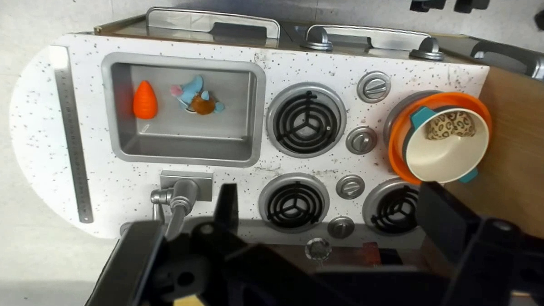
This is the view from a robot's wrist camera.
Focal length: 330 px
Operator: What's the depth of the metal ruler at (73, 143) in this frame?
[a] 31cm
[b] 60cm
[c] 115cm
Robot: b
Operator: How far is the orange bowl at (397, 151) from me, looking through this camera?
[a] 53cm
[b] 30cm
Robot: a
Operator: Which is closer to the camera if you compare the grey sink at (185, 159) and the spot at (110, 305)?
[a] the grey sink at (185, 159)
[b] the spot at (110, 305)
Robot: b
Operator: Say whether the spot at (184, 206) sits closer to the lens than the spot at (388, 296) does.
[a] Yes
[b] No
Robot: b
Operator: Would you say the cream pot at (442, 151) lies more than 28cm from where the camera is?
[a] Yes
[b] No
Robot: a
Operator: Depth of the orange carrot-like toy at (145, 101) from the viewer?
[a] 63cm
[b] 92cm
[c] 135cm
[d] 198cm
Robot: a
Operator: How far into the scene is the spot at (71, 178), counting from the camera?
[a] 63cm
[b] 120cm
Robot: a
